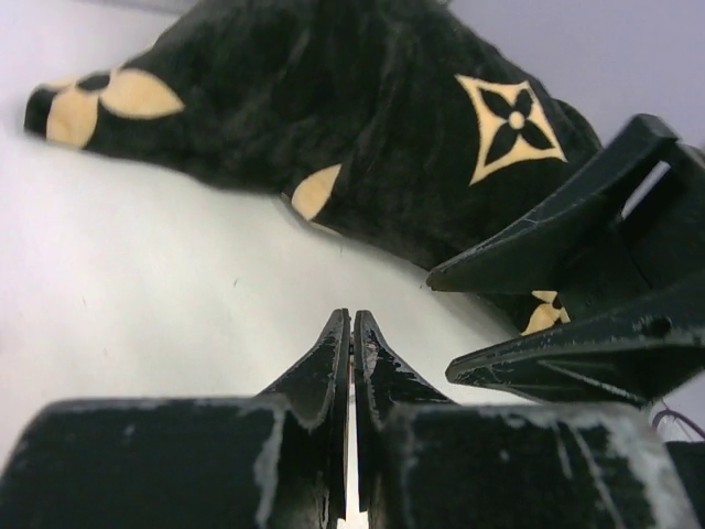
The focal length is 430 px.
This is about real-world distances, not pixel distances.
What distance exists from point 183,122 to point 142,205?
0.09m

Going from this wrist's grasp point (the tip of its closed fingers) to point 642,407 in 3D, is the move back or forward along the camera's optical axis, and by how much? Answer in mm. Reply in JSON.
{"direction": "forward", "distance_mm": 27}

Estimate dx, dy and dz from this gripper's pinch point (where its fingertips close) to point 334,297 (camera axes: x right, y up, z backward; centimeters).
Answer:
(-2.4, -1.5, -30.1)

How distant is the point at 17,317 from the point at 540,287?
33.8 cm

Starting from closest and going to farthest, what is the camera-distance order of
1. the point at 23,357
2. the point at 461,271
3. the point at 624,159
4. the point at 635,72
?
the point at 624,159
the point at 461,271
the point at 23,357
the point at 635,72

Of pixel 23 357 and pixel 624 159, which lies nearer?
pixel 624 159

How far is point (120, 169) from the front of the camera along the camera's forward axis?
39.6 centimetres

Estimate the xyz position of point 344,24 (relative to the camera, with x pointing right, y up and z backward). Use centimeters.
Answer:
(-1.4, 21.7, -38.8)

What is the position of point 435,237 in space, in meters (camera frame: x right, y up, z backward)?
(0.083, 0.028, -0.467)

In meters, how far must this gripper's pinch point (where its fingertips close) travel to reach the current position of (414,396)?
0.07

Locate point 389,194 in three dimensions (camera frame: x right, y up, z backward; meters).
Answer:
(0.031, 0.071, -0.440)

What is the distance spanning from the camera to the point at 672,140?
6.99 inches

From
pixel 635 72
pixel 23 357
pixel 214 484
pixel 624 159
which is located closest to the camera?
pixel 214 484

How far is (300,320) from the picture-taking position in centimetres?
41.2

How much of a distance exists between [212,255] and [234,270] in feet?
0.08

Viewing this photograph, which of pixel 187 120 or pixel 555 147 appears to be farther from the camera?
pixel 555 147

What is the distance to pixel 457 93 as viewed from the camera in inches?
16.48

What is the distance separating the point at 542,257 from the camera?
21.6cm

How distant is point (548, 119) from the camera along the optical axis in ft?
1.57

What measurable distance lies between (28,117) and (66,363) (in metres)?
0.21

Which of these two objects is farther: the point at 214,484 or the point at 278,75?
the point at 278,75

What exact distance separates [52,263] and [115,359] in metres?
0.09

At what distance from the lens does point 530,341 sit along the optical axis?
17.1 cm

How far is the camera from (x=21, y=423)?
262mm

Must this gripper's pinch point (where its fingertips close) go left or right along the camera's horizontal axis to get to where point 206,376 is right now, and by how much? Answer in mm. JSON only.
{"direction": "left", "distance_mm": 118}

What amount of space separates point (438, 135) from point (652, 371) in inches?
11.87

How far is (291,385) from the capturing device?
8.5cm
